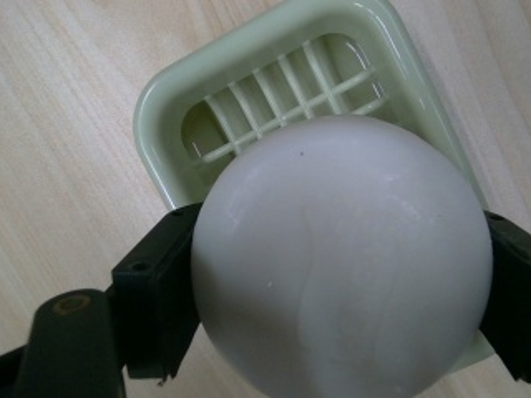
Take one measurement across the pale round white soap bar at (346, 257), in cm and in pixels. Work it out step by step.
Physical size ≈ 6.1 cm
Opposite edges: (193, 257), (490, 257)
Size in pixels = 490 - 193 = 297 px
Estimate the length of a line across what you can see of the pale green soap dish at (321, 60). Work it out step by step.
Physical size ≈ 8.6 cm
Opposite edges: (137, 106), (438, 100)
Size in pixels = √((438 - 137)² + (106 - 100)²) = 301 px
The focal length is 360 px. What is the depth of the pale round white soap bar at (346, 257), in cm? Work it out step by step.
Distance from the camera = focal length × physical size / size in pixels = 360 × 6.1 / 297 = 7.4 cm
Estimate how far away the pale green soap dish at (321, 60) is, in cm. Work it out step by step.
Distance from the camera = focal length × physical size / size in pixels = 360 × 8.6 / 301 = 10.3 cm
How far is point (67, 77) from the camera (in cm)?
13.8
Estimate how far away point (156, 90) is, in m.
0.104
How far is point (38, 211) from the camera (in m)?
0.146
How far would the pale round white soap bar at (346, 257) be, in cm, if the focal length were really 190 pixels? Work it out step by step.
Distance from the camera = focal length × physical size / size in pixels = 190 × 6.1 / 297 = 3.9 cm
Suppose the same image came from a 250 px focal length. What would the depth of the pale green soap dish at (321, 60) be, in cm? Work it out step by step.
Distance from the camera = focal length × physical size / size in pixels = 250 × 8.6 / 301 = 7.1 cm
